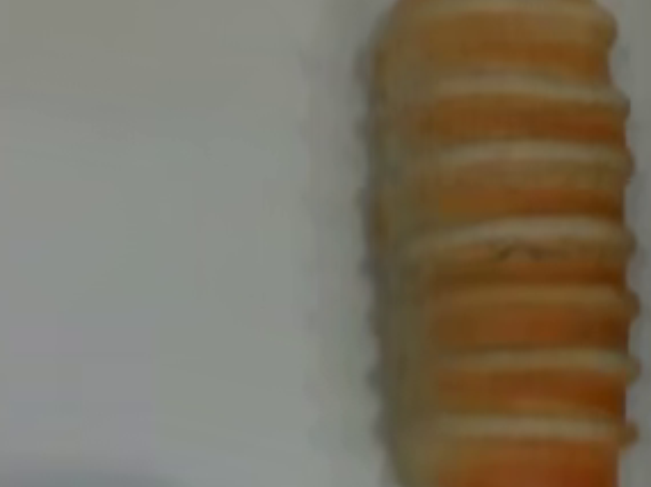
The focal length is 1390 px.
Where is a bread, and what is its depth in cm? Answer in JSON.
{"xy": [501, 161], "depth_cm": 33.8}
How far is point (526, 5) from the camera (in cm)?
35.0
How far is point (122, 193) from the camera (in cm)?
36.0
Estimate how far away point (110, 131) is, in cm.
36.2
